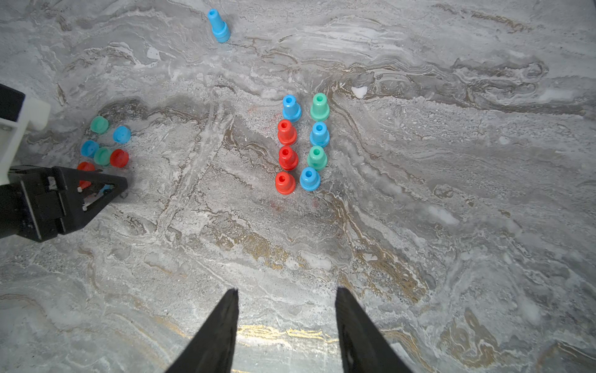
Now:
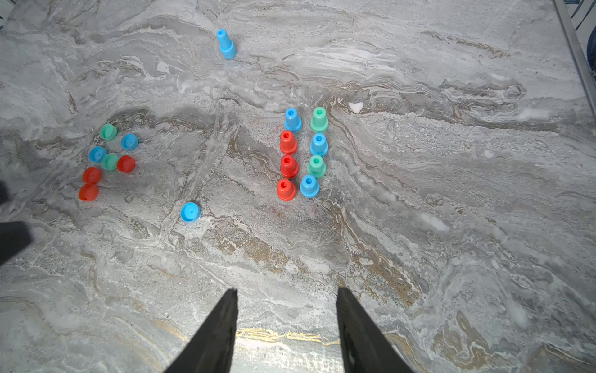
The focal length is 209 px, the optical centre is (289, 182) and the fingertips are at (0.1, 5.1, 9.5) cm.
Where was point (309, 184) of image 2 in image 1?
[309, 177]
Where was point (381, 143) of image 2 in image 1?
[386, 131]
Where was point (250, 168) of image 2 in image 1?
[247, 160]
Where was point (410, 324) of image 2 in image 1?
[416, 321]
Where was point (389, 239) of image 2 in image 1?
[394, 233]
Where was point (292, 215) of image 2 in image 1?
[292, 210]
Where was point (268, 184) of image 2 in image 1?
[266, 177]
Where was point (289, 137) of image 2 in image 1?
[288, 127]
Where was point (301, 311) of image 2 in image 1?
[302, 308]
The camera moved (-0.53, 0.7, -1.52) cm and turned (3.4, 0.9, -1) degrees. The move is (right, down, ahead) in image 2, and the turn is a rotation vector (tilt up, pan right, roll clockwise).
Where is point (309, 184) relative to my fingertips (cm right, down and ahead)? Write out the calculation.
Match in image 1: (309, 177)
Lens distortion: small
Corrected for the turn = (309, 177) rotated by (-3.4, -0.9, 1) degrees = (306, 190)
Shift in y = 190 − 184 = 6 px, too small to triangulate
Depth ≈ 26.5 cm
Right of the camera = (x − centre x) × depth ÷ focal length = (309 − 289) × 26.5 ÷ 209 = 2.5 cm
Down from the camera = (y − centre y) × depth ÷ focal length = (184 − 182) × 26.5 ÷ 209 = 0.3 cm
From the fingertips = (right, down, depth) − fingertips = (2.5, 0.3, 26.5) − (0.1, 5.1, 9.5) = (2.4, -4.8, 17.0) cm
If I closed now, would that point be between the fingertips? no
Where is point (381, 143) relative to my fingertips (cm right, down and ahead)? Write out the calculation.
Match in image 1: (386, 131)
Lens distortion: small
Corrected for the turn = (386, 131) rotated by (-3.4, -0.9, 1) degrees = (382, 146)
Shift in y = 146 − 143 = 3 px, too small to triangulate
Depth ≈ 29.5 cm
Right of the camera ≈ 13.0 cm
Down from the camera ≈ -5.1 cm
From the fingertips = (right, down, depth) − fingertips = (13.0, -5.1, 29.5) − (0.1, 5.1, 9.5) = (12.9, -10.2, 20.0) cm
If I closed now, would that point be between the fingertips? no
